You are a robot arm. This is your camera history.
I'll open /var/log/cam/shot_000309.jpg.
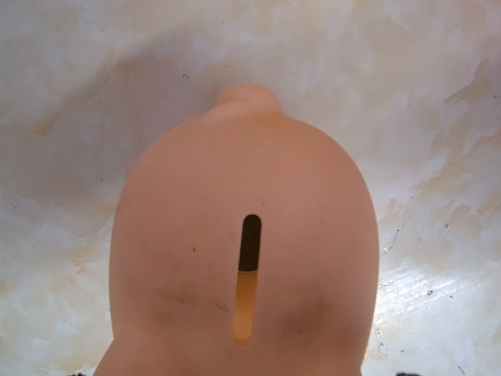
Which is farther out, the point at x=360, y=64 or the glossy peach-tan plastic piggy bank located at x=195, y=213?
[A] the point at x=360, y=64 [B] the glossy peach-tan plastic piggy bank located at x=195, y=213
[A]
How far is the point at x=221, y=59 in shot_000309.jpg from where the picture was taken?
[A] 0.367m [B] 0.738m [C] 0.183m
[C]
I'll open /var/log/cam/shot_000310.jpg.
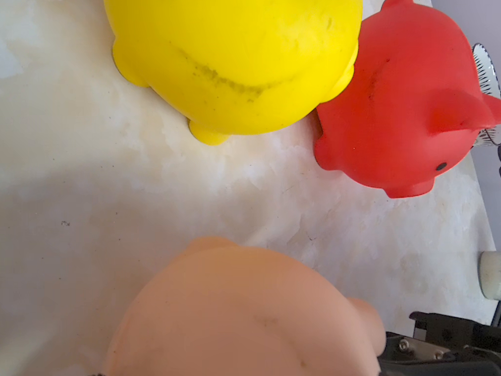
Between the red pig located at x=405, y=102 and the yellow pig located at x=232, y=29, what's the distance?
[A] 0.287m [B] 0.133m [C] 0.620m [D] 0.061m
[B]
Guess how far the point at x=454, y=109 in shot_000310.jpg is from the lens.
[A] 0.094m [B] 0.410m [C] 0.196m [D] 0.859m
[C]
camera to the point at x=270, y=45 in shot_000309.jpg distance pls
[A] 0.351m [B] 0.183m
[B]
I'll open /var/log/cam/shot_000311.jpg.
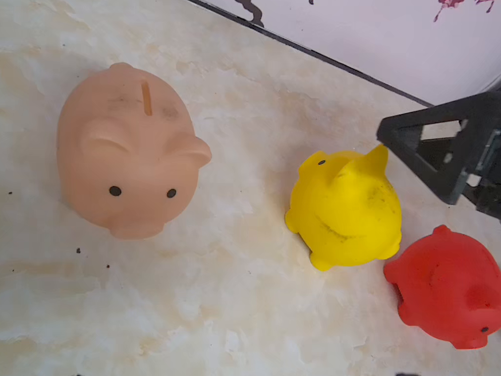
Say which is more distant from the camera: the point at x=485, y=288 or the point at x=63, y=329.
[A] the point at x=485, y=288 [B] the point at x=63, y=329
[A]
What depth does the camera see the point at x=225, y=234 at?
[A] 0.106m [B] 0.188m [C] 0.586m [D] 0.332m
[D]
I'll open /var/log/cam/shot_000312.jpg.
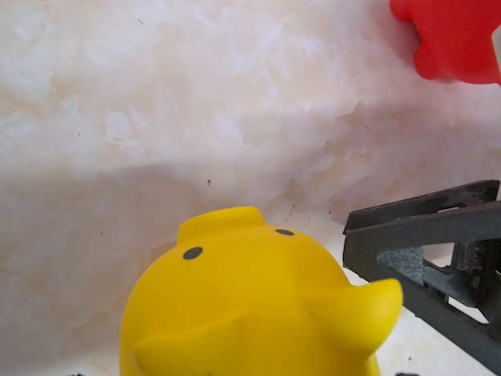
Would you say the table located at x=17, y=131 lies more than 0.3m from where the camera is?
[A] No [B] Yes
[A]
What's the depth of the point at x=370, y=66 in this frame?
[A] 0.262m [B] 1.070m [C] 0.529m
[A]
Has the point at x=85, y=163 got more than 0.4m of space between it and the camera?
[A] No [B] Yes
[A]
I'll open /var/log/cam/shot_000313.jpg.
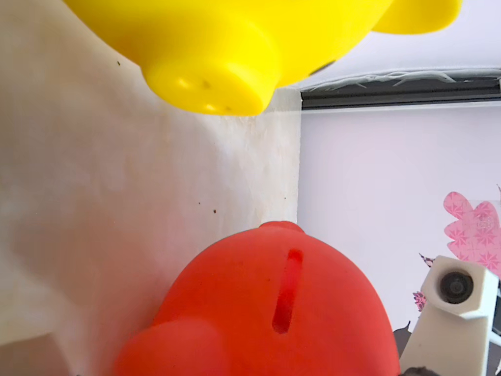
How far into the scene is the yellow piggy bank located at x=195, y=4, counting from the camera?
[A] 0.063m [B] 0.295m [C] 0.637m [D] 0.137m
[A]
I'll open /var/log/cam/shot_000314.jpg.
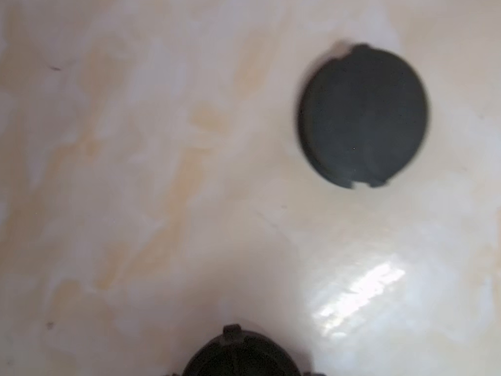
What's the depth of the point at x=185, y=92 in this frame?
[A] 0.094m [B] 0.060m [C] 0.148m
[A]
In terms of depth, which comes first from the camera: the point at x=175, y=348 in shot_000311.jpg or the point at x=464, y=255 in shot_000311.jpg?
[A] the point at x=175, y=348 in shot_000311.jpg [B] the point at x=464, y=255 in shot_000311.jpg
[A]
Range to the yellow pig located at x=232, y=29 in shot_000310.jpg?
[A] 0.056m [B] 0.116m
[B]
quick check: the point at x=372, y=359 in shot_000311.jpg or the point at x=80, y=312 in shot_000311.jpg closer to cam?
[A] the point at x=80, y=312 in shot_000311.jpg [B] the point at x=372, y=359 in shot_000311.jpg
[A]
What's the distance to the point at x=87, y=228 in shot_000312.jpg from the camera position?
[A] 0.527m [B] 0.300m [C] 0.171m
[C]
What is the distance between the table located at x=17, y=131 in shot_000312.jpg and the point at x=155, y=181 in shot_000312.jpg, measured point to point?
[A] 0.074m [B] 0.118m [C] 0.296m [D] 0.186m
[A]
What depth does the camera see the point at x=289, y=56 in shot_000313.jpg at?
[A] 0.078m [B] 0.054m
[A]
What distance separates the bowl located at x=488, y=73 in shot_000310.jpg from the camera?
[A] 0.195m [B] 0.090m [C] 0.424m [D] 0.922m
[C]
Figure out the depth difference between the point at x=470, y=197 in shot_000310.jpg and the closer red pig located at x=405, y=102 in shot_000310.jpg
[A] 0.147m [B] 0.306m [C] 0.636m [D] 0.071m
[B]
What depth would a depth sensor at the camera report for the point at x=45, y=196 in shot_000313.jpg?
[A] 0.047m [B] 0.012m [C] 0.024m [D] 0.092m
[D]
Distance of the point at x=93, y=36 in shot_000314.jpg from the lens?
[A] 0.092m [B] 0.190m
[A]
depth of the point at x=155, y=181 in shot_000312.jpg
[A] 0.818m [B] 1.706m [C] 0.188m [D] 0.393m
[C]
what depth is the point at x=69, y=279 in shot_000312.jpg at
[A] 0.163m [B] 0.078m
[A]
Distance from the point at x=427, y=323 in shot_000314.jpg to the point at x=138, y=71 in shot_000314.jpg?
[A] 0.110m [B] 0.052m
[A]
